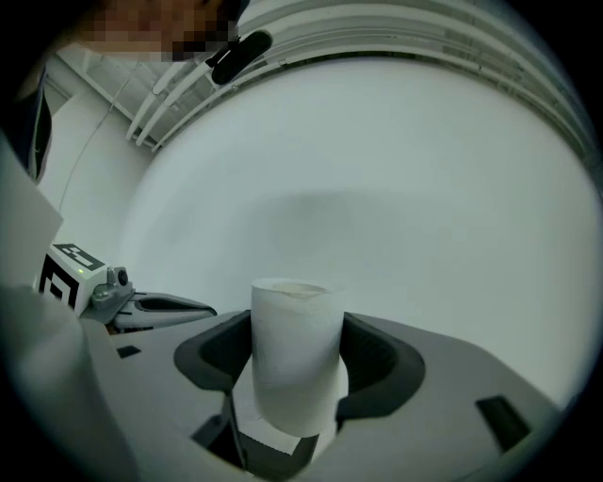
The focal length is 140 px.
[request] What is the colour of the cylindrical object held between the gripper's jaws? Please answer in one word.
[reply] White
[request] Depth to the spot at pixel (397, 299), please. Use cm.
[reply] 13.5 cm
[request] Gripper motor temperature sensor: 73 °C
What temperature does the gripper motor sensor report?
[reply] The gripper motor sensor reports a temperature of 73 °C.
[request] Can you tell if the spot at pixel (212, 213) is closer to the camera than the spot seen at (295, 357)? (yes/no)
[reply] No
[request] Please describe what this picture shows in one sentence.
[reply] A wide-angle view shows a gripper with dark jaw pads holding a white cylindrical object in front of a large, plain pale surface, with a second gripper device bearing a black-and-white marker at the left.
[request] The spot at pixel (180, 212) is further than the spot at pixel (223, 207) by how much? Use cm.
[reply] 6.4 cm
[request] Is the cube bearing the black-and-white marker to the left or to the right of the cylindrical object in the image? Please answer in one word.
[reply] Left
